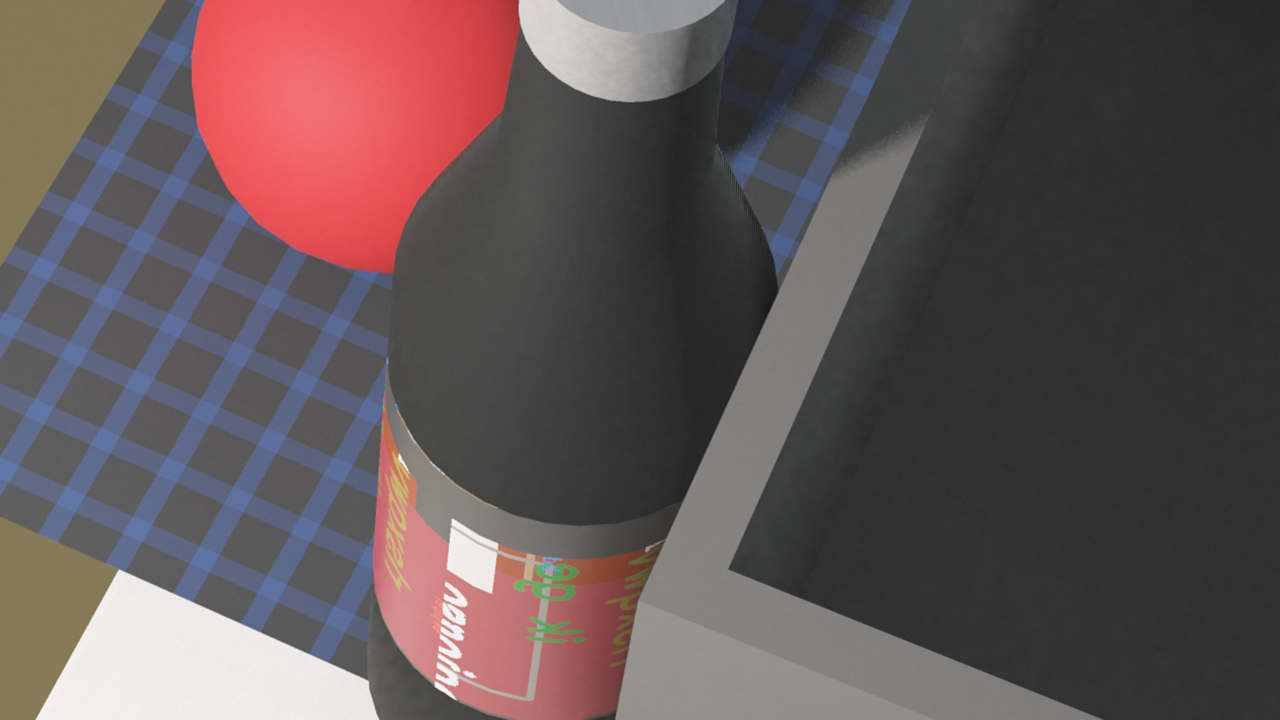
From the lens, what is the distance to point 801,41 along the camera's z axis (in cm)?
84.8

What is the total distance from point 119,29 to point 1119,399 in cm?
107.5

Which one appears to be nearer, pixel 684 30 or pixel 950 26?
pixel 684 30

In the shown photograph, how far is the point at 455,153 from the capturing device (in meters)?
0.763

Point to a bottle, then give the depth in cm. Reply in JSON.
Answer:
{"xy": [558, 365], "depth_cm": 62.9}

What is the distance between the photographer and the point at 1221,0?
0.858 metres

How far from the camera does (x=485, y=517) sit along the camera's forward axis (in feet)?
2.183

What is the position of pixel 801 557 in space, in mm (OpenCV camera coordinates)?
(28, 35, 742)

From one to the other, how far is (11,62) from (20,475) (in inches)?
41.38

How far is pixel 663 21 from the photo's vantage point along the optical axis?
569mm

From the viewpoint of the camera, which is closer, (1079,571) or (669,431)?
(669,431)

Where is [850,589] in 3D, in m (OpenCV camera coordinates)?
(0.039, 0.043, 0.786)

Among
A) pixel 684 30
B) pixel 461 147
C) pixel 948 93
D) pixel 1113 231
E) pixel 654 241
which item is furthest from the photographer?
pixel 1113 231

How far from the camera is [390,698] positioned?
752 millimetres

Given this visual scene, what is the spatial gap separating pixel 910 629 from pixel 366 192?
129 mm

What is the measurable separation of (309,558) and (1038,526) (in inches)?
5.38

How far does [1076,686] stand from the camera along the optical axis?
0.780 meters

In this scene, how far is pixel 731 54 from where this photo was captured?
84.5 centimetres
